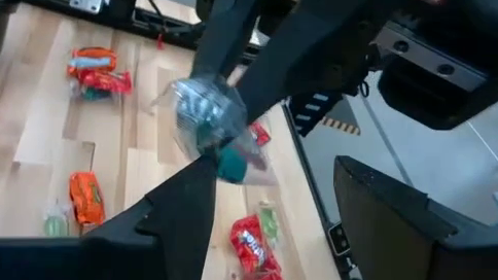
Seen by the camera, which item is not farther left, the red candy packet at (257, 260) or the small orange packet at (85, 197)? the red candy packet
To make the small orange packet at (85, 197) bump the red candy packet at (257, 260) by a sideways shove, should the shove go rightward or leftward, as the camera sees it? rightward
Reading the photo as a north-up map, which of the red candy packet at (257, 260) or the small orange packet at (85, 197) would you reach first when walking in from its southern edge? the red candy packet
